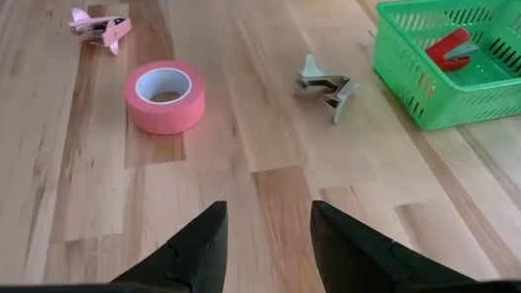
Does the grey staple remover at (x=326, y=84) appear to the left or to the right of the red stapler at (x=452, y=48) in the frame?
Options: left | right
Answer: left
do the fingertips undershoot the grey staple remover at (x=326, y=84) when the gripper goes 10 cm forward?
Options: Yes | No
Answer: Yes
